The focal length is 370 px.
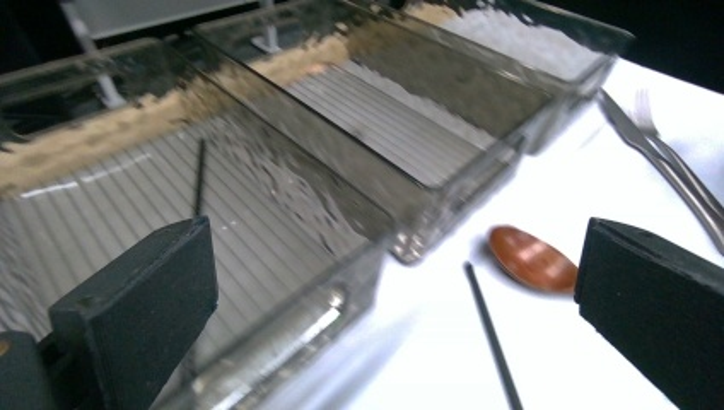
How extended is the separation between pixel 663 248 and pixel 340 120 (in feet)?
1.046

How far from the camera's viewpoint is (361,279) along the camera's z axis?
7.42 inches

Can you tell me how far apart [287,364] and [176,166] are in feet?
0.642

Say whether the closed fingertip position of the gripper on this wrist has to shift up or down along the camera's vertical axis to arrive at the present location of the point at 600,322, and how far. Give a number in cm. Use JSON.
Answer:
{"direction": "down", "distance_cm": 1.9}

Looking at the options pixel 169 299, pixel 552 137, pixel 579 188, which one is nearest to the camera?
pixel 169 299

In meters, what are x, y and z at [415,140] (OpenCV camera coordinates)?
(0.052, -0.059, 0.347)

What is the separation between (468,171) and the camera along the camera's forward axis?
0.714ft

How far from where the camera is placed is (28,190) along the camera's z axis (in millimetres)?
276

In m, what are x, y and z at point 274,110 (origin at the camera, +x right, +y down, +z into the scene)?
(-0.064, -0.069, 0.273)

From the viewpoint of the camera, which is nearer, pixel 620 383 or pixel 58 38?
pixel 620 383

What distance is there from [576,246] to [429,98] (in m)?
0.192

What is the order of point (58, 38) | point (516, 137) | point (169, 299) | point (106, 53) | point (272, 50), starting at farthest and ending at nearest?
point (58, 38) > point (272, 50) > point (106, 53) > point (516, 137) > point (169, 299)

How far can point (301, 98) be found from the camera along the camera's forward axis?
38.7 centimetres

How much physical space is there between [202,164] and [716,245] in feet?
1.349

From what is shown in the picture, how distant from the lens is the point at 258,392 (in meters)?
0.182

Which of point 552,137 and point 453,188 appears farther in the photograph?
point 552,137

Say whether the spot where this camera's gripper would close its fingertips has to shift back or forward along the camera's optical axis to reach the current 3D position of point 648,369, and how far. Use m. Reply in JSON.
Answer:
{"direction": "back", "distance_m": 0.043}

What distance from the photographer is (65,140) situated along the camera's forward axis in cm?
28.4

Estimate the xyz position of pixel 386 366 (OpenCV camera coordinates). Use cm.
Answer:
(1.5, 9.2, 21.0)

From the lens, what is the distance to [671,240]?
28.6 centimetres

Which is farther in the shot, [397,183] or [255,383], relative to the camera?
[397,183]

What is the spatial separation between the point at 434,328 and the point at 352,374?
5.7 cm

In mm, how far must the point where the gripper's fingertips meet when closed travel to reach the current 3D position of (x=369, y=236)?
93

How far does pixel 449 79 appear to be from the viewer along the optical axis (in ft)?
1.136

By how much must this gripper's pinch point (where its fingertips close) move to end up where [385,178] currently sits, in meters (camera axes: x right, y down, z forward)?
(0.004, -0.022, 0.105)

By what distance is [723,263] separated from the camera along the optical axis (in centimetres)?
27.2

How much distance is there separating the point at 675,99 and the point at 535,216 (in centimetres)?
29.4
